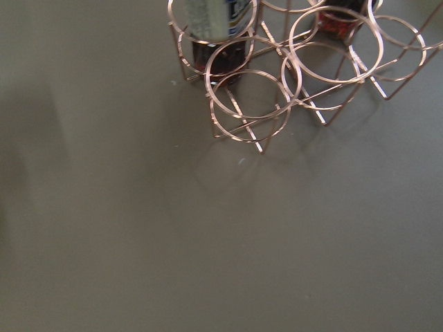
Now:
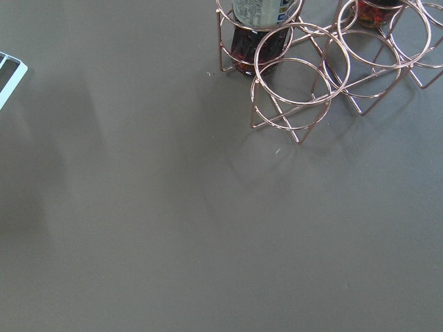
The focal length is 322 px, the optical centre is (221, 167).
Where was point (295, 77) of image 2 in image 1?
[260, 87]
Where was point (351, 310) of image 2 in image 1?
[311, 322]
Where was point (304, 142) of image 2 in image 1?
[266, 153]
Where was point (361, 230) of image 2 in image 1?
[322, 241]
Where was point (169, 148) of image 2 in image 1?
[131, 158]
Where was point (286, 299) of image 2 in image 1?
[245, 312]
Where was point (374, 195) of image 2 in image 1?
[336, 206]
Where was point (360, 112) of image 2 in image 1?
[324, 123]
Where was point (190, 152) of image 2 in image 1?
[153, 162]
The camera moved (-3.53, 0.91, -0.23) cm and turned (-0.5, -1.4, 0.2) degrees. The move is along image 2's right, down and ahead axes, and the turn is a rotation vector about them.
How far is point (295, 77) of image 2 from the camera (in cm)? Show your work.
Match in image 1: (260, 87)
Lens distortion: small
With the camera's turn undone = (260, 87) rotated by (0.5, 1.4, -0.2) degrees = (268, 84)
Disparity in x = 268 - 295 = -27 px
Pixels from centre = 268 - 221 = 47 px
Depth = (focal length × move right - pixels from centre × move ahead) / disparity = (322 × (-3.53) - 47 × (-0.23)) / (-27) = (-1136.66 - (-10.81)) / (-27) = -1125.85 / (-27) = 41.7 cm
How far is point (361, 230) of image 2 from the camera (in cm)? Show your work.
Match in image 1: (322, 241)
Lens distortion: small
With the camera's turn undone = (322, 241) rotated by (0.5, 1.4, -0.2) degrees = (331, 238)
Disparity in x = 331 - 361 = -30 px
Pixels from centre = 331 - 221 = 110 px
Depth = (focal length × move right - pixels from centre × move ahead) / disparity = (322 × (-3.53) - 110 × (-0.23)) / (-30) = (-1136.66 - (-25.3)) / (-30) = -1111.36 / (-30) = 37.0 cm
